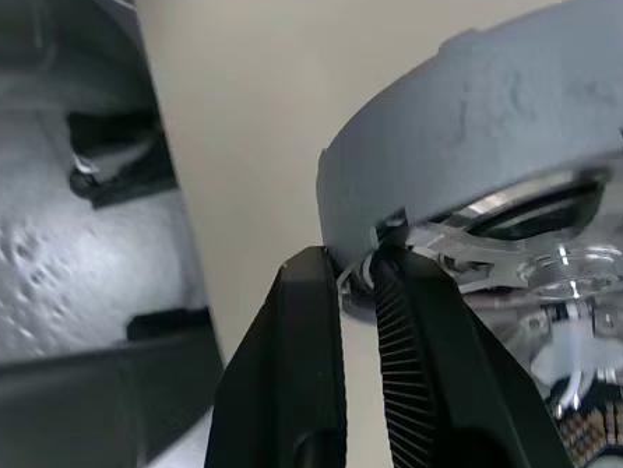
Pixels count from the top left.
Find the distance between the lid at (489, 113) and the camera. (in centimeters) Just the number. 7.0
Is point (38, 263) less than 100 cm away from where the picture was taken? Yes.
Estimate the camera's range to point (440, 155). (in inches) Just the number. 2.9
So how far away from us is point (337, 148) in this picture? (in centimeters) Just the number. 8.9
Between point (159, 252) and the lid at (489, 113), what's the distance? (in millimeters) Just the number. 781
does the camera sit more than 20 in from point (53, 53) No.
